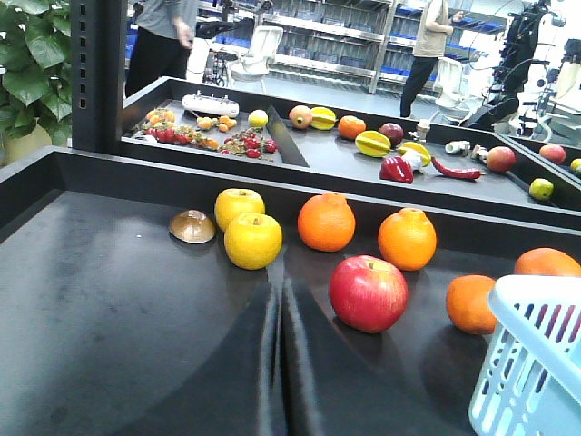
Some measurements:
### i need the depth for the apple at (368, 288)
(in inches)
20.9

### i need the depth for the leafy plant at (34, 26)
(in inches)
77.2

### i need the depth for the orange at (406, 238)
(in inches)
27.6

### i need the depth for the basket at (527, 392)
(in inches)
14.3

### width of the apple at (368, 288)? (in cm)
9.5

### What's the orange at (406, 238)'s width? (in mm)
92

